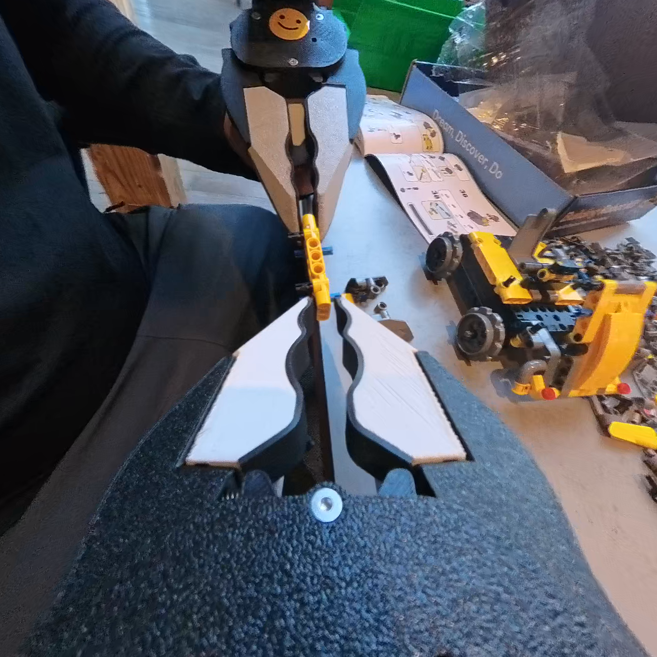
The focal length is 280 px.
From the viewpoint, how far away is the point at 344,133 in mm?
171

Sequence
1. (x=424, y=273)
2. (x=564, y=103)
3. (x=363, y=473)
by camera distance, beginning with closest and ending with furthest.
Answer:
(x=363, y=473)
(x=424, y=273)
(x=564, y=103)

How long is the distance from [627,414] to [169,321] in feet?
1.309

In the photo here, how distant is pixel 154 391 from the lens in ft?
0.786

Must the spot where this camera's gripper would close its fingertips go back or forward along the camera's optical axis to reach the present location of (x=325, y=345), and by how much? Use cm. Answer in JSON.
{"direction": "forward", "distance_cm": 4.4}

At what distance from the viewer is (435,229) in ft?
0.968

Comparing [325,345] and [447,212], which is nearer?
[325,345]

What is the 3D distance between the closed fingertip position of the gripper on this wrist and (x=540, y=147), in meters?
0.319

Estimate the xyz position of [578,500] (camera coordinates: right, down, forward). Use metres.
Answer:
(0.154, 0.107, 0.170)

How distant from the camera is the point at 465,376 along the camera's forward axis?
205 mm

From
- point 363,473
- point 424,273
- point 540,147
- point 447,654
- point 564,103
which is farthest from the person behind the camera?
point 564,103

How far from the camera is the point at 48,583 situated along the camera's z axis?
170 mm

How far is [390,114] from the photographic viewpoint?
38.0 centimetres

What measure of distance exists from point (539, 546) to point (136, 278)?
33.9 centimetres

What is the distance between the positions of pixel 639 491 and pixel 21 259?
41.6cm

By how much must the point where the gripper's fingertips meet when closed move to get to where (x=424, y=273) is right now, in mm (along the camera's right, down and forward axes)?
(90, -38, 104)

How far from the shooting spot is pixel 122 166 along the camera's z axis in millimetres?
789

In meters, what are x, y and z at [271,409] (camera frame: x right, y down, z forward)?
(-0.015, 0.022, 0.075)

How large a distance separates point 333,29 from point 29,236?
0.236 metres

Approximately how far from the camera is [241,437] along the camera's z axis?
6.8 cm

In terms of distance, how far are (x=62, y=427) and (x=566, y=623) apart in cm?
27.8

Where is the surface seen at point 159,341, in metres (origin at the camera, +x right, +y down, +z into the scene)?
(-0.163, 0.012, 0.265)

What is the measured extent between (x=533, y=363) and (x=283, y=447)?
185 mm

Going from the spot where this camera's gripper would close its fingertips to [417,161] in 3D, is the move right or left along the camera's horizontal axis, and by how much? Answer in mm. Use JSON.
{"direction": "right", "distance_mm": 111}

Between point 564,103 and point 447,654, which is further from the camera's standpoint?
point 564,103

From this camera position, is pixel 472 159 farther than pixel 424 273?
Yes

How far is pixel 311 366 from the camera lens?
20.3 cm
